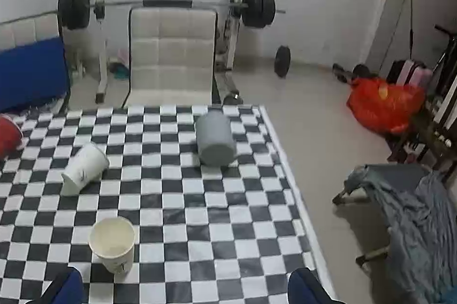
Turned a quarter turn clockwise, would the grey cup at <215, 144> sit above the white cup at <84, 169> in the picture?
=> no
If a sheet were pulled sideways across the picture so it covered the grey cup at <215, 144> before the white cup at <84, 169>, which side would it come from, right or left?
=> right
